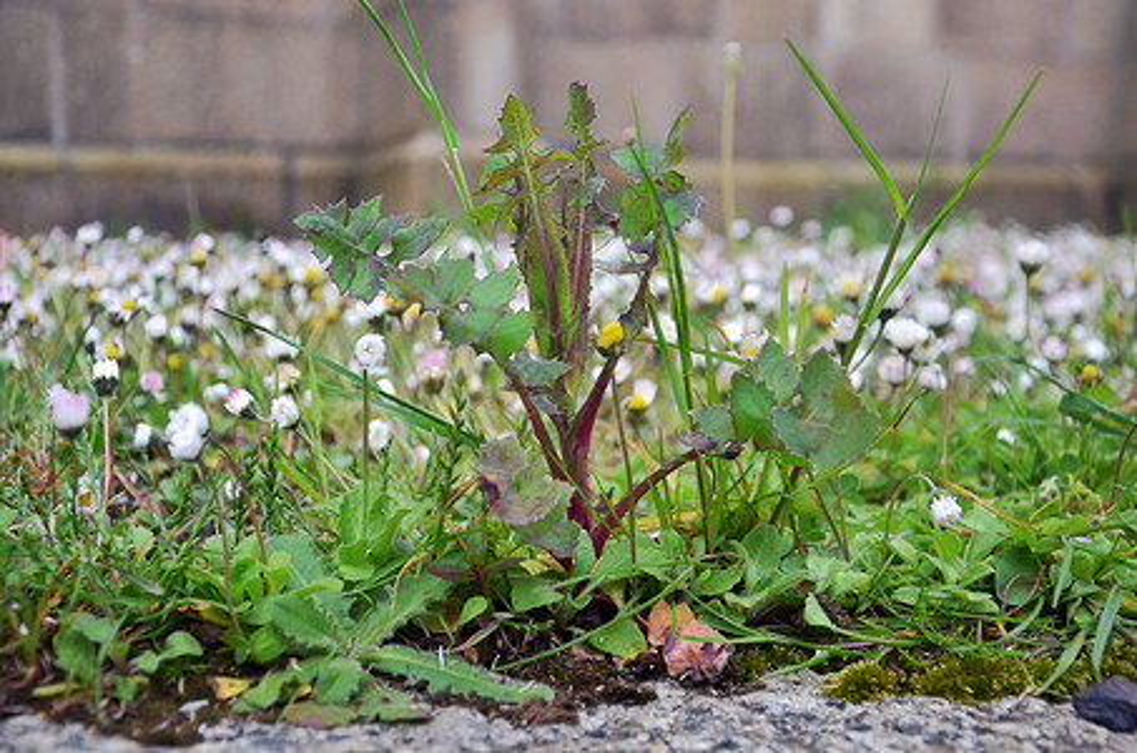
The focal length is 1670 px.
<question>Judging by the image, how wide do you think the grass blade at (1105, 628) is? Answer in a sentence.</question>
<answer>For the grass blade at (1105, 628), the width is 0.6 centimeters.</answer>
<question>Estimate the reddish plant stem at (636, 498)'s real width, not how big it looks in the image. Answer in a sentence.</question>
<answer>From the image, the width of the reddish plant stem at (636, 498) is estimated at 0.5 centimeters.</answer>
